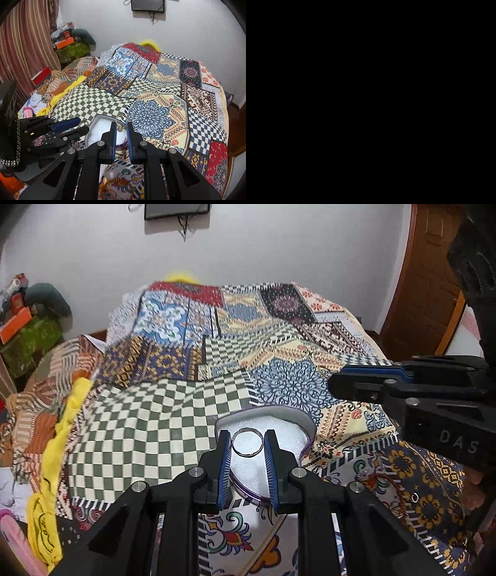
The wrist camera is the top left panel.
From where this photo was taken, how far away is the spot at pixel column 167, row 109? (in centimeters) Its depth is about 23.7cm.
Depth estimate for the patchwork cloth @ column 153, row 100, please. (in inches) Looks like 10.8in.
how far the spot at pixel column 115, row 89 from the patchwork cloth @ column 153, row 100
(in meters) 0.156m
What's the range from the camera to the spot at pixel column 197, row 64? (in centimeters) Somewhere near 42.3cm.
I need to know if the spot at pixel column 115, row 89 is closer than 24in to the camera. yes
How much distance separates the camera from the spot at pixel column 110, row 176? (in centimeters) About 12.9cm.
